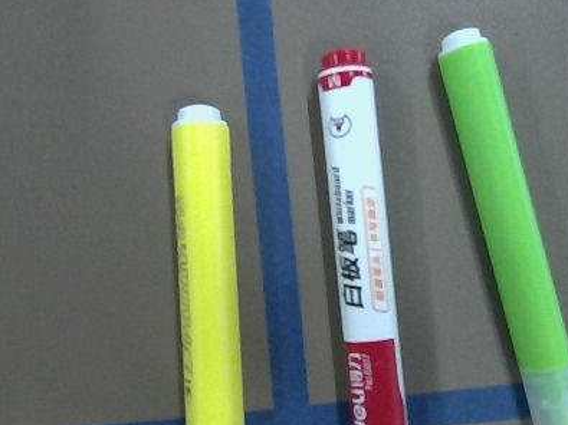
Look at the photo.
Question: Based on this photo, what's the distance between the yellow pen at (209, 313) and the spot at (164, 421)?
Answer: 1.4 in.

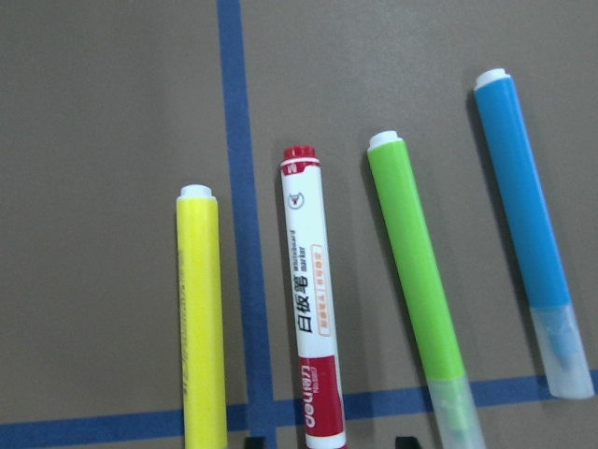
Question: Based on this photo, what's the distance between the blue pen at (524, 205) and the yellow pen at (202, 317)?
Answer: 5.2 in.

